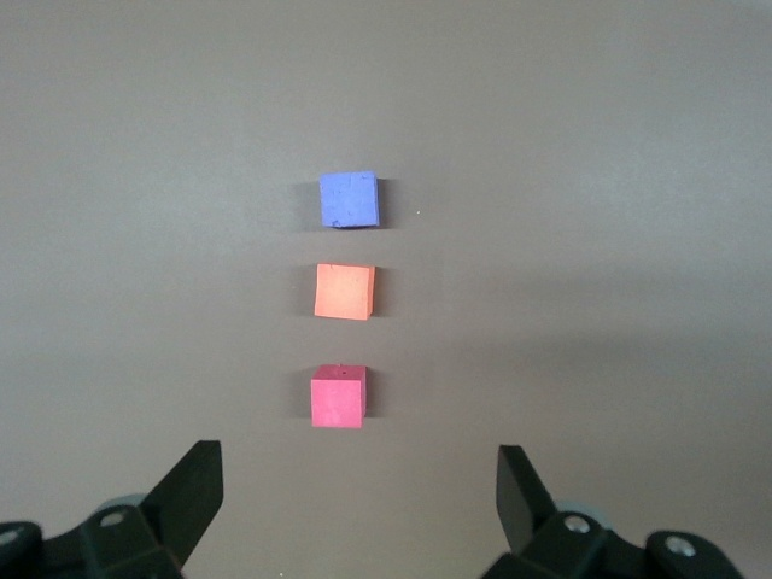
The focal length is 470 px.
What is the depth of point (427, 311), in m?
0.595
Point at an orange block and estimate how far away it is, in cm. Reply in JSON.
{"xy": [344, 286], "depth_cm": 53.3}
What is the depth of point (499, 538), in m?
0.629
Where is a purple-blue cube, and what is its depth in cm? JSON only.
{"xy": [350, 193], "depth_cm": 52.2}
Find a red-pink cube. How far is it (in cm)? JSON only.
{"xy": [339, 389], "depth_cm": 55.2}
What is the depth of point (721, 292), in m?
0.577
